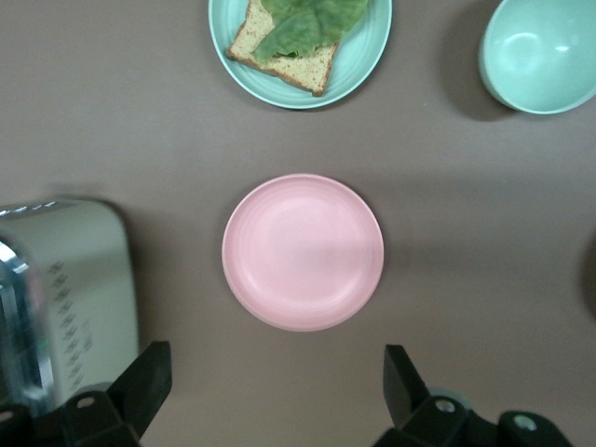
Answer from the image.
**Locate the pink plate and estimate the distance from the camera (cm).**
x=303, y=251, 46 cm

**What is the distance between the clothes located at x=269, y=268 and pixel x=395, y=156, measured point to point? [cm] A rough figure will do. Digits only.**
not in the image

